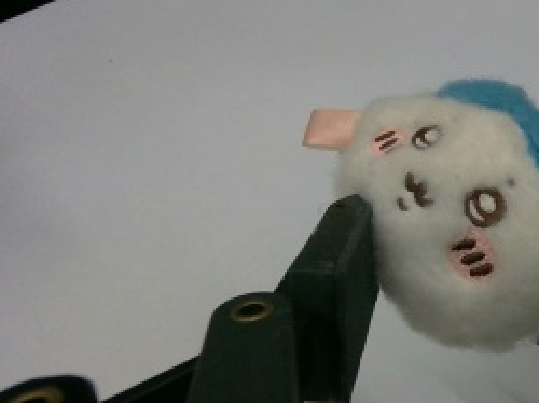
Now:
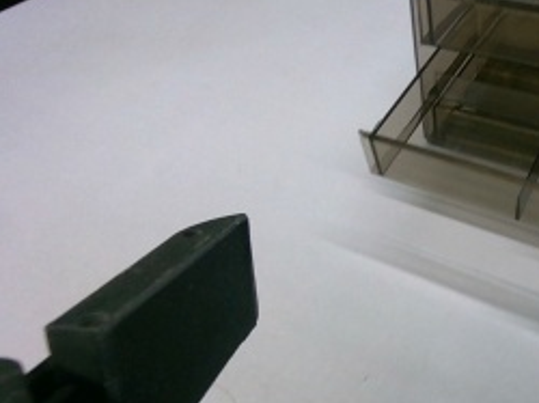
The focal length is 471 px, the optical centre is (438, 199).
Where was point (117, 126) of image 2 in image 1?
[224, 152]
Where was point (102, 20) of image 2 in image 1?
[222, 1]
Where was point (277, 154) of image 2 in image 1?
hidden
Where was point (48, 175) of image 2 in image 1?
[146, 206]
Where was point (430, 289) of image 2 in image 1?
out of view
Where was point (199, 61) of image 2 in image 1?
[320, 79]
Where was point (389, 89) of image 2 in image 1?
hidden
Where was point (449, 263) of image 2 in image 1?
out of view
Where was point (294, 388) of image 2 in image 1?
out of view
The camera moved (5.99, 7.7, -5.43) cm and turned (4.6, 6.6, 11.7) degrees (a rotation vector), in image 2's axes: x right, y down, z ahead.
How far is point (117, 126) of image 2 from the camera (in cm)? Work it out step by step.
Same point in image 1: (224, 152)
Lens distortion: small
Corrected for the turn = (224, 152) rotated by (-4.6, -6.6, -11.7) degrees = (154, 241)
Shift in y = 241 - 126 = 115 px
Pixels from centre = 241 - 199 = 42 px
Depth = (focal length * move down - pixels from centre * move ahead) / shift = (471 * 7.7 - 42 * (-5.43)) / 115 = (3626.7 - (-228.06)) / 115 = 3854.76 / 115 = 33.5 cm
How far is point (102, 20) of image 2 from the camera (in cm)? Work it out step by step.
Same point in image 1: (222, 1)
Lens distortion: small
Corrected for the turn = (222, 1) rotated by (-4.6, -6.6, -11.7) degrees = (125, 87)
Shift in y = 87 - 20 = 67 px
Pixels from centre = 87 - 199 = -112 px
Depth = (focal length * move down - pixels from centre * move ahead) / shift = (471 * 7.7 - (-112) * (-5.43)) / 67 = (3626.7 - 608.16) / 67 = 3018.54 / 67 = 45.1 cm
